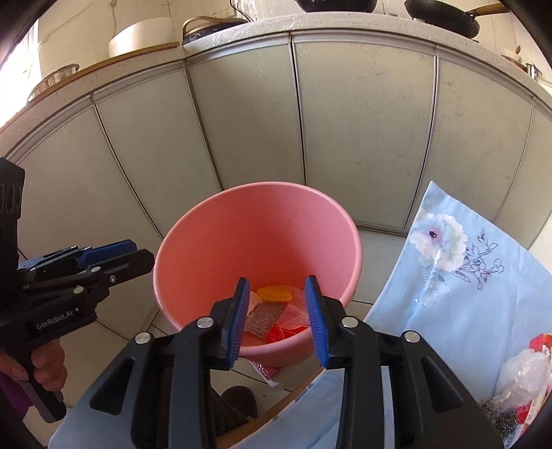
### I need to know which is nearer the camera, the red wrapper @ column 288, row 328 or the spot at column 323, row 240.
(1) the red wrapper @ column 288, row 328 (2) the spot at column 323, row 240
2

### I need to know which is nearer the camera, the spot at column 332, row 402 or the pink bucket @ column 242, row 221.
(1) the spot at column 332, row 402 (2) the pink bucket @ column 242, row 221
1

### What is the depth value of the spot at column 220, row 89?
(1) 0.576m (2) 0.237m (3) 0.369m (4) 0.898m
1

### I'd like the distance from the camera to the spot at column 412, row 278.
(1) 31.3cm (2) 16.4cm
2

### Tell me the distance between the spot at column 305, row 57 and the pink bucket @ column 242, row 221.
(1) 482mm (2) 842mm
1

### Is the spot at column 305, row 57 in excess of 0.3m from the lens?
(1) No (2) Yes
2

